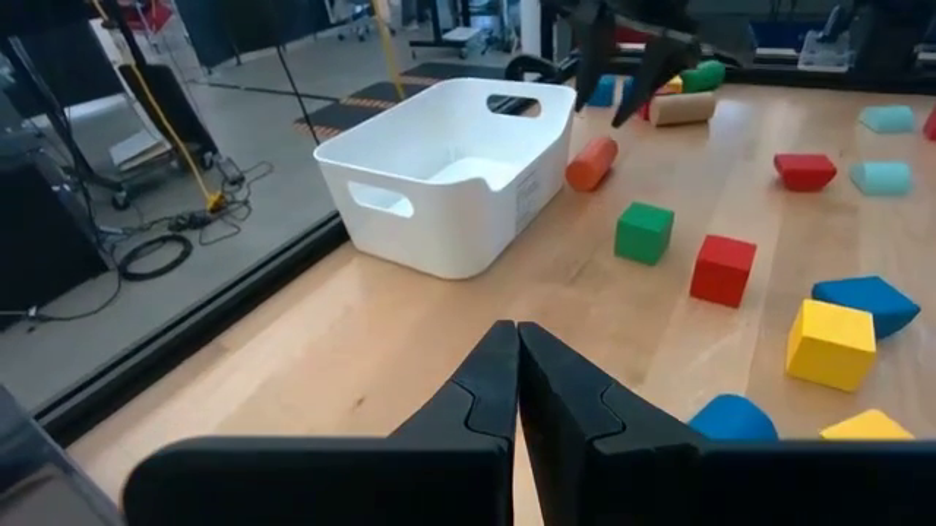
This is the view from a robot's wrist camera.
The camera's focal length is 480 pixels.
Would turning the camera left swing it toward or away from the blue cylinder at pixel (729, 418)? Away from.
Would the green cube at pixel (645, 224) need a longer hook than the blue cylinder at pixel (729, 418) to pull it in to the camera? Yes.
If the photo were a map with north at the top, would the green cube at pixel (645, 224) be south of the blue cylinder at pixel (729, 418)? No.
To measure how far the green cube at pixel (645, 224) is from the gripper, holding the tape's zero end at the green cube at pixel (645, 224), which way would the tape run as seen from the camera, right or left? Left.
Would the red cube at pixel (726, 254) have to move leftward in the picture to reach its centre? Yes.
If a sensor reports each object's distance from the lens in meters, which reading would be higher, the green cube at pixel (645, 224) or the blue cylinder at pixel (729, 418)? The green cube.
